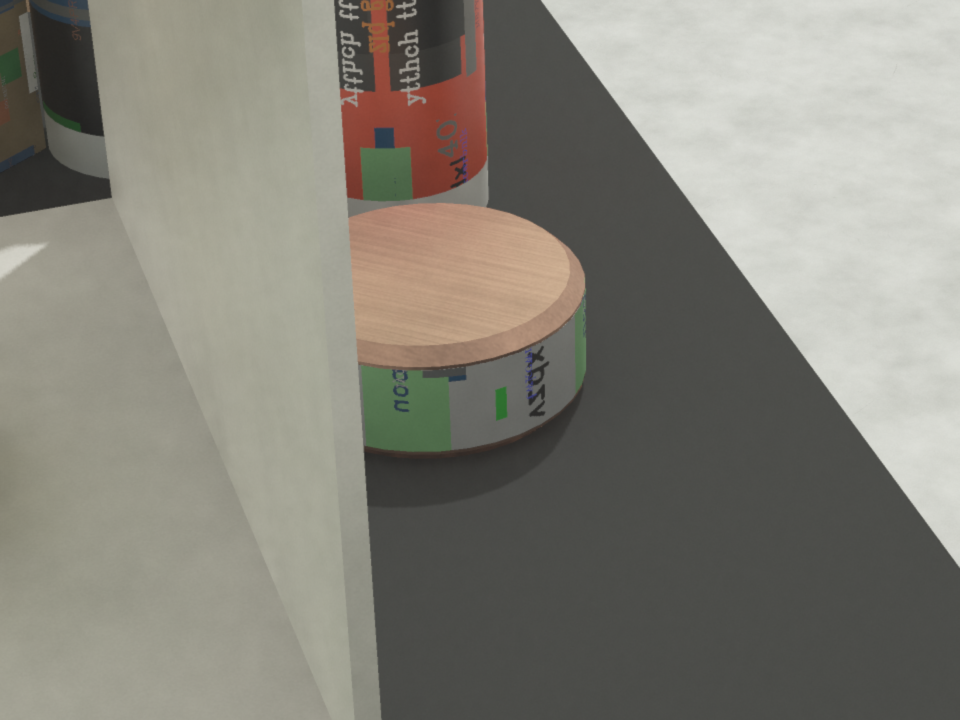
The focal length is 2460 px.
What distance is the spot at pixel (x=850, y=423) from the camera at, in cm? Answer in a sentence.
The spot at pixel (x=850, y=423) appears at a camera distance of 65.7 centimetres.

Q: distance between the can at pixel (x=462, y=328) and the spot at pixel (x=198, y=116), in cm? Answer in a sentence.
In the real scene, the can at pixel (x=462, y=328) and the spot at pixel (x=198, y=116) are separated by 10.1 centimetres, point to point.

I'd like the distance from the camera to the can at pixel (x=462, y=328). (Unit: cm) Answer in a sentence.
The range from the camera to the can at pixel (x=462, y=328) is 63.7 centimetres.

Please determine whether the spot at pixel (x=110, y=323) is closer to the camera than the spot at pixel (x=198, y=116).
No.

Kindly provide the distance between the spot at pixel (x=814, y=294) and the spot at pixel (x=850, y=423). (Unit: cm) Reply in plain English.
Straight-line distance, the spot at pixel (x=814, y=294) to the spot at pixel (x=850, y=423): 131.8 centimetres.

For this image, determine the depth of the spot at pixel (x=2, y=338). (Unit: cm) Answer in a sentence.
The spot at pixel (x=2, y=338) has a depth from the camera of 69.7 centimetres.

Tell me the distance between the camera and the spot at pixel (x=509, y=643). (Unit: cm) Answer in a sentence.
The camera sees the spot at pixel (x=509, y=643) at a depth of 58.2 centimetres.

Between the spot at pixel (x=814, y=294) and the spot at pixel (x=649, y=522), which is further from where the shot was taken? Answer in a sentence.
Comparing the spot at pixel (x=814, y=294) and the spot at pixel (x=649, y=522), the more distant object is the spot at pixel (x=814, y=294).

